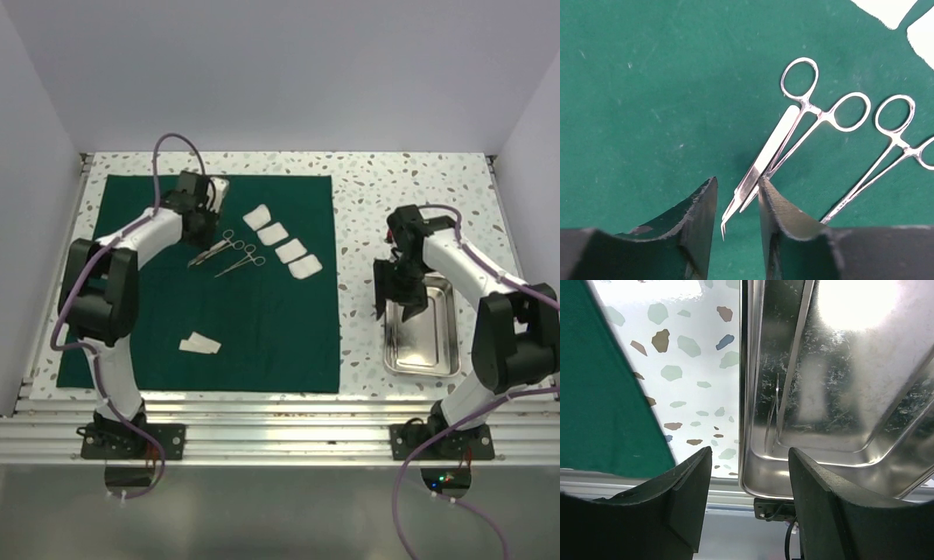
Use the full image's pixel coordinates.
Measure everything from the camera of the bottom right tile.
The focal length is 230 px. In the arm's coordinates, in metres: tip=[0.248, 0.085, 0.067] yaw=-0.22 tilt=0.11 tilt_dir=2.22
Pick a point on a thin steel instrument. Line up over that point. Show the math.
Thin steel instrument: pixel (777, 389)
Where the gripper would land: (756, 393)
Gap right in the picture ≈ 0.018 m
Gap up in the picture ≈ 0.004 m
Picture right, in the arm's axes = (cos(yaw), sin(yaw)) = (cos(-0.22), sin(-0.22)) = (0.976, -0.218)
Picture up, in the arm's axes = (-sin(yaw), cos(yaw)) = (0.218, 0.976)
Move = gap right * picture right + gap up * picture up = 0.018 * (0.976, -0.218) + 0.004 * (0.218, 0.976) = (0.018, 0.000) m
New position = tip + move = (0.248, 0.085) + (0.018, 0.000) = (0.266, 0.085) m
Length of the move = sqrt(0.018^2 + 0.000^2) = 0.018 m
Lined up already (within 0.02 m)? 0.018 < 0.02, so yes
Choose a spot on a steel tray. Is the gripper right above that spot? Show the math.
Steel tray: pixel (840, 449)
Where the gripper would land: (756, 393)
Gap right in the picture ≈ 0.090 m
Gap up in the picture ≈ -0.073 m
Picture right, in the arm's axes = (cos(yaw), sin(yaw)) = (cos(-0.22), sin(-0.22)) = (0.976, -0.218)
Picture up, in the arm's axes = (-sin(yaw), cos(yaw)) = (0.218, 0.976)
Move = gap right * picture right + gap up * picture up = 0.090 * (0.976, -0.218) + (-0.073) * (0.218, 0.976) = (0.072, -0.091) m
New position = tip + move = (0.248, 0.085) + (0.072, -0.091) = (0.320, -0.006) m
Length of the move = sqrt(0.072^2 + (-0.091)^2) = 0.116 m
Lined up (within 0.02 m)? 0.116 >= 0.02, so no
